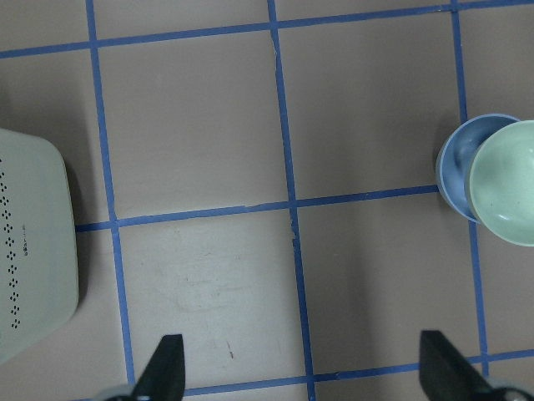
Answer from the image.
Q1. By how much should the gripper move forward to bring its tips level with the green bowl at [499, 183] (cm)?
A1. 35 centimetres

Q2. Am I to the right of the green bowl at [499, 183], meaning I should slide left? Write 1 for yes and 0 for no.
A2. 0

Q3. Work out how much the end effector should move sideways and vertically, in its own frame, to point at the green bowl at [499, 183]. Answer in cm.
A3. 28 centimetres to the right; 4 centimetres up

